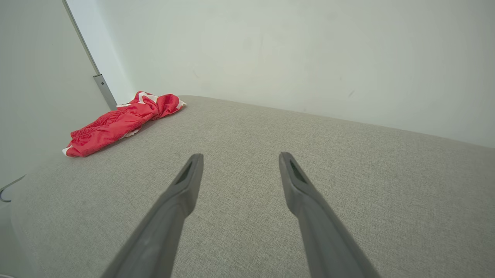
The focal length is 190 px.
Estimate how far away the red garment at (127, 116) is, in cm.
41.4
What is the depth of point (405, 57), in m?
0.411
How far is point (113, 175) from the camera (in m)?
0.316
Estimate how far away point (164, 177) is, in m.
0.288
